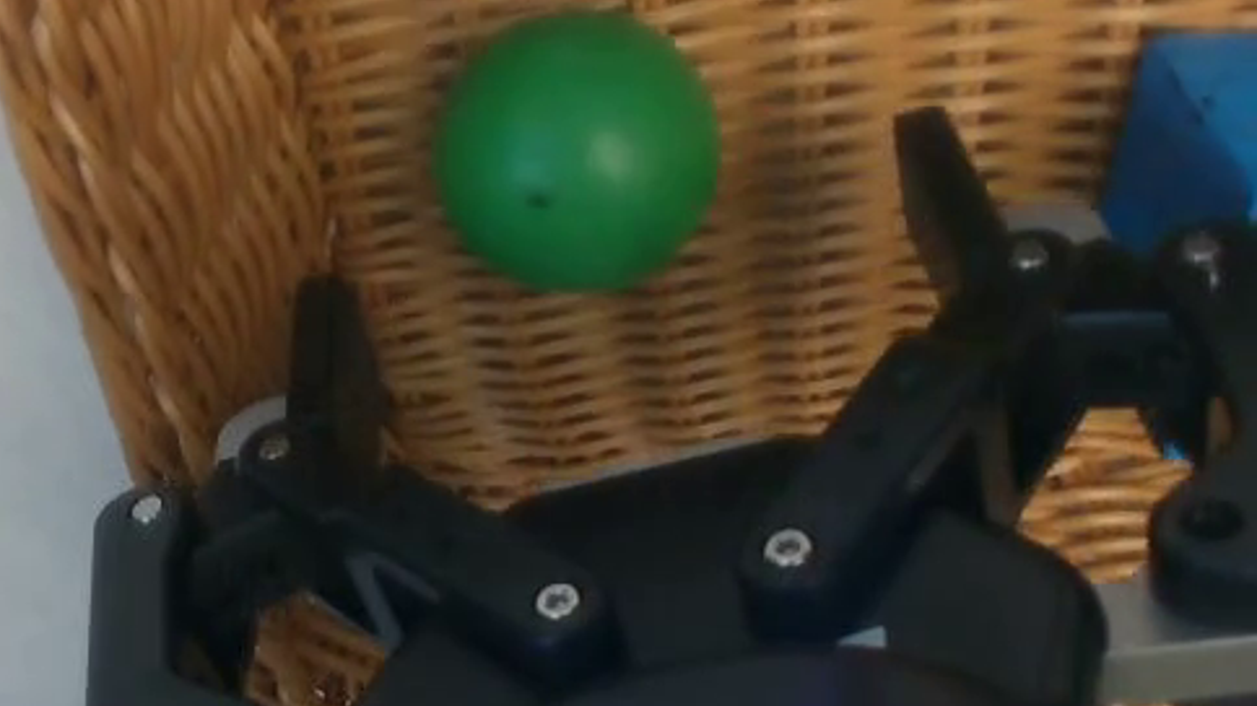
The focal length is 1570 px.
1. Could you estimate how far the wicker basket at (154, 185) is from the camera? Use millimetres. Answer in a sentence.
The wicker basket at (154, 185) sits 237 millimetres from the camera.
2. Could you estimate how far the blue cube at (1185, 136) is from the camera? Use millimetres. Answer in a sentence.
The blue cube at (1185, 136) sits 243 millimetres from the camera.
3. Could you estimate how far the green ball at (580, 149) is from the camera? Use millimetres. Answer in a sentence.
The green ball at (580, 149) sits 242 millimetres from the camera.
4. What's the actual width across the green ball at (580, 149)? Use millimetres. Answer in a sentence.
The green ball at (580, 149) has a width of 47 millimetres.
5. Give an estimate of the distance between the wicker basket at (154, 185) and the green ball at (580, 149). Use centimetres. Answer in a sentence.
The distance of the wicker basket at (154, 185) from the green ball at (580, 149) is about 6 centimetres.
